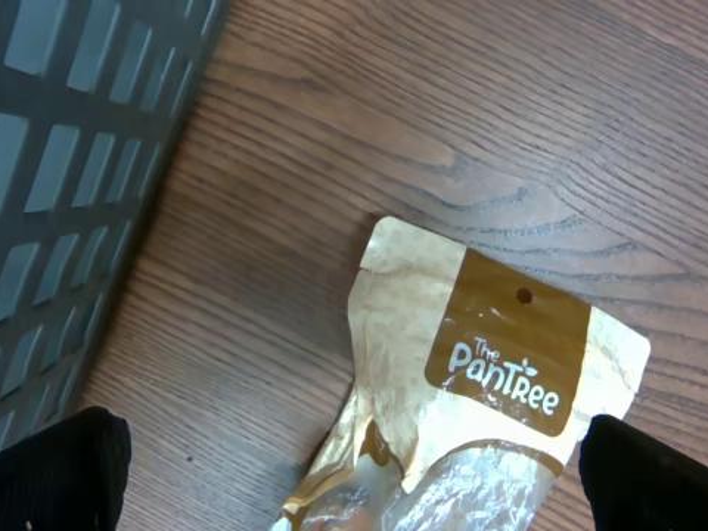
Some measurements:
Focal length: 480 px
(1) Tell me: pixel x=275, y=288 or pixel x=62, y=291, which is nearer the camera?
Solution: pixel x=62, y=291
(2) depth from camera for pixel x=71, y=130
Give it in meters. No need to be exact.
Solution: 0.13
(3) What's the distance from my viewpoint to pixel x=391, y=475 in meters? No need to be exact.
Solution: 0.22
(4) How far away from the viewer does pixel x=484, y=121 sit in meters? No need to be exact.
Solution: 0.24
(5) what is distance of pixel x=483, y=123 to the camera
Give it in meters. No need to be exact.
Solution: 0.24
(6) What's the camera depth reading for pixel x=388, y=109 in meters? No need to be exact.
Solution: 0.24
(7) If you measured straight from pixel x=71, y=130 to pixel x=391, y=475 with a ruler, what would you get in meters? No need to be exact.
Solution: 0.19
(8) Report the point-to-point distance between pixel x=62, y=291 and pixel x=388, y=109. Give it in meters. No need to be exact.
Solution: 0.17
